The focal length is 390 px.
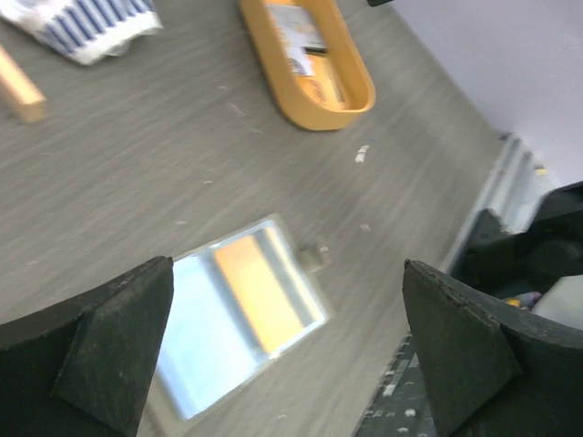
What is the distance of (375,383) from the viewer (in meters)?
0.335

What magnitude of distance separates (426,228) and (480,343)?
0.374 m

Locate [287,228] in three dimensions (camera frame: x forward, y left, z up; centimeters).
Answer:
(35.1, 0.4, -0.8)

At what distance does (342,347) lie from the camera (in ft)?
1.094

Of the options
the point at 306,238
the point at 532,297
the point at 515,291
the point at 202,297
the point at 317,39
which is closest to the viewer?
the point at 202,297

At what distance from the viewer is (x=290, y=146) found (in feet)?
1.274

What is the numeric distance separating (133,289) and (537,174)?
68.9 cm

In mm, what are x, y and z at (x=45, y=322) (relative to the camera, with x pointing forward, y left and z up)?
(85, 54, -23)

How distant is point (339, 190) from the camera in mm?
399

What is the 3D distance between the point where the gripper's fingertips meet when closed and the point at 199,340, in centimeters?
14.6

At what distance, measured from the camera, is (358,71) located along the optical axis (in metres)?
0.434

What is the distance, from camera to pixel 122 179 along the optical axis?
292mm

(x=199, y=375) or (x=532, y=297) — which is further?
(x=532, y=297)

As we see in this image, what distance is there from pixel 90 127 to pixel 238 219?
13.2 cm

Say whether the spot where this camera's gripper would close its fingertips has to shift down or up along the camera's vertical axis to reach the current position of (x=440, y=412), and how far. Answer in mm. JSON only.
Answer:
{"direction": "down", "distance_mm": 37}

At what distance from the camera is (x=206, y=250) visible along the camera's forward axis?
0.963 ft

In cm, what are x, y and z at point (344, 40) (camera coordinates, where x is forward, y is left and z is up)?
(44.2, -6.0, 20.0)

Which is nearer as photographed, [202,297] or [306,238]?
[202,297]

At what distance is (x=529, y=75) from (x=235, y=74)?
0.456 metres

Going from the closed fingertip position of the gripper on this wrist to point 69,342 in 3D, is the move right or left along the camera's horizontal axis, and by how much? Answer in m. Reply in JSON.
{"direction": "left", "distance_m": 0.044}

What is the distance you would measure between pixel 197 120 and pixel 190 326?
0.178m

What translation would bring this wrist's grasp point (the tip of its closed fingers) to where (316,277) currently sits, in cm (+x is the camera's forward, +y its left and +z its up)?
(19.7, -2.4, -3.3)

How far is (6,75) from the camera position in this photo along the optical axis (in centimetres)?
25.6

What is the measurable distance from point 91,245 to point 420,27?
0.577 meters

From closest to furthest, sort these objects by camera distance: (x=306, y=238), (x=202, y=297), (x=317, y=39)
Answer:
(x=202, y=297)
(x=306, y=238)
(x=317, y=39)

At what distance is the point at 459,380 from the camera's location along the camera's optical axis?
0.100m

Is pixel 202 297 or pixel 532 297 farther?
pixel 532 297
